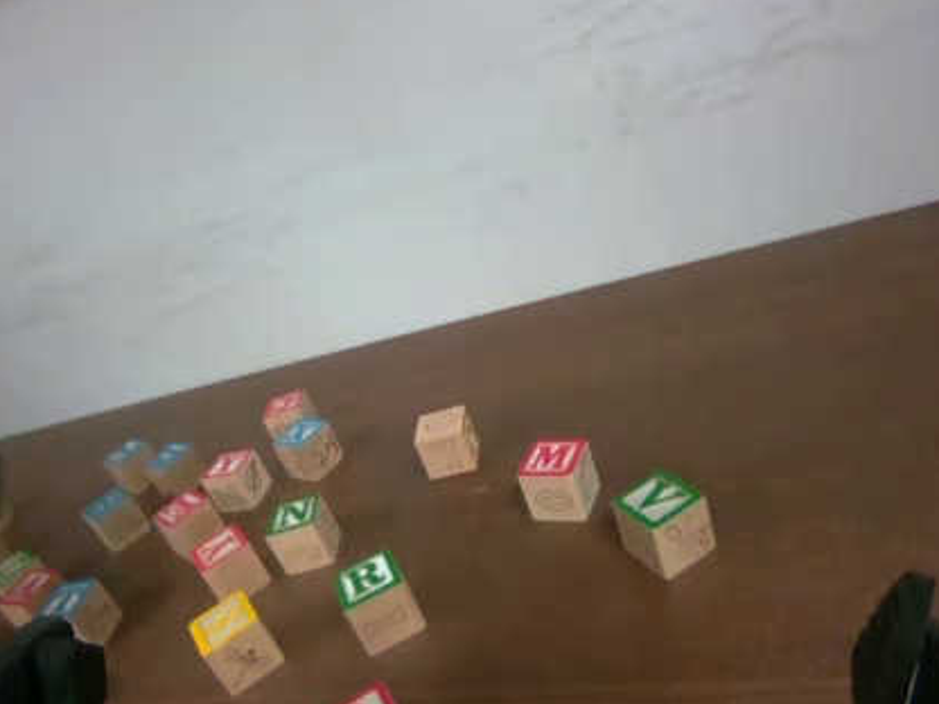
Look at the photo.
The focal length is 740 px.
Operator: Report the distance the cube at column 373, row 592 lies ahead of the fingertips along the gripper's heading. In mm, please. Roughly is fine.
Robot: 196mm
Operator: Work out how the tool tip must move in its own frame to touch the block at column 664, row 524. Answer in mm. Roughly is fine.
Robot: 93mm right / 106mm down / 187mm forward
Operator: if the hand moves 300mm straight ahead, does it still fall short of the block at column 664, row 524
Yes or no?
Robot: no
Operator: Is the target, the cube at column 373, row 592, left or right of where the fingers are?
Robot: left
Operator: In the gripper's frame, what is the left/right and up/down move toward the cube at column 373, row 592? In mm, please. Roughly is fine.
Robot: 32mm left / 151mm down
